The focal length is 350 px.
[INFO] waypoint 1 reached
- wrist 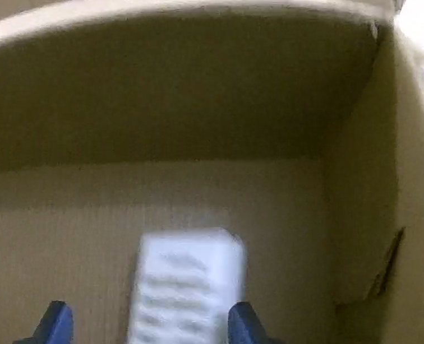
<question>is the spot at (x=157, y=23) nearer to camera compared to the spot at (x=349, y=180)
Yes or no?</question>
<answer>Yes.</answer>
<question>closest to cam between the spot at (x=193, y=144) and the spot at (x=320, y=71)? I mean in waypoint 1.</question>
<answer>Between the spot at (x=193, y=144) and the spot at (x=320, y=71), the one closer to the camera is the spot at (x=320, y=71).</answer>
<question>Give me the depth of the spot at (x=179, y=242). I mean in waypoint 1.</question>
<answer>Along the camera's viewing axis, the spot at (x=179, y=242) is 5.9 inches out.</answer>
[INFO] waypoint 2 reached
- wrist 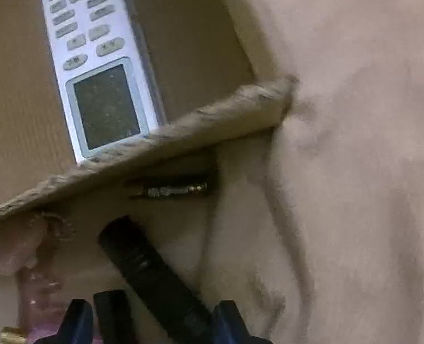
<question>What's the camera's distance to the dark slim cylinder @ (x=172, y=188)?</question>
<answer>The distance from the camera to the dark slim cylinder @ (x=172, y=188) is 6.0 inches.</answer>
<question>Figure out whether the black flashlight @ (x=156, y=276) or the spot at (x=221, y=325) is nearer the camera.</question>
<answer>The nearer to the camera, of the spot at (x=221, y=325) and the black flashlight @ (x=156, y=276), is the spot at (x=221, y=325).</answer>
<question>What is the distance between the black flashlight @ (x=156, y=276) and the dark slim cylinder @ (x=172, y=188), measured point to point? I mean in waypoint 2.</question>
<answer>From the black flashlight @ (x=156, y=276) to the dark slim cylinder @ (x=172, y=188) it is 1.6 inches.</answer>
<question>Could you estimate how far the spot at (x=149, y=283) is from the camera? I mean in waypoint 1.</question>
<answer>The distance from the camera to the spot at (x=149, y=283) is 5.8 inches.</answer>
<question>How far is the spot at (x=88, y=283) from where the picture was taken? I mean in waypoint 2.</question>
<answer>The photo places the spot at (x=88, y=283) at a depth of 6.4 inches.</answer>
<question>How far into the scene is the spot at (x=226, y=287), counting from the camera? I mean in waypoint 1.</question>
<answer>Measured from the camera, the spot at (x=226, y=287) is 5.4 inches away.</answer>
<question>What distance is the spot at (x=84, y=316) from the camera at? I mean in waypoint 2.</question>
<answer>The spot at (x=84, y=316) is at a depth of 4.0 inches.</answer>
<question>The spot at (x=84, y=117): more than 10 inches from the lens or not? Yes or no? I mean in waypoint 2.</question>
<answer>No.</answer>
